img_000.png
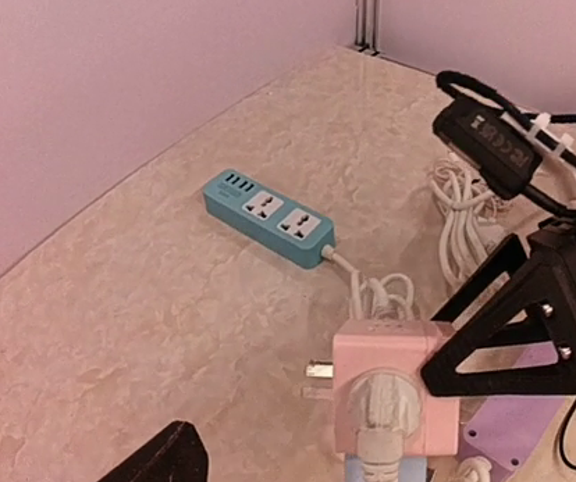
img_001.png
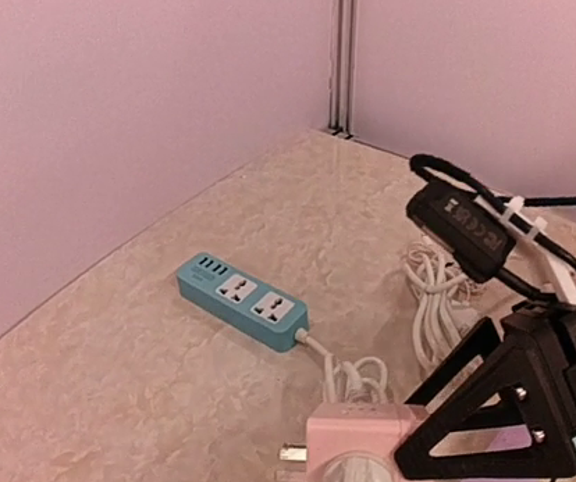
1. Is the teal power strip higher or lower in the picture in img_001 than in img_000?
lower
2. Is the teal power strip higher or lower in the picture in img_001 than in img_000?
lower
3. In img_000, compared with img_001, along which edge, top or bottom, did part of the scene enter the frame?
bottom
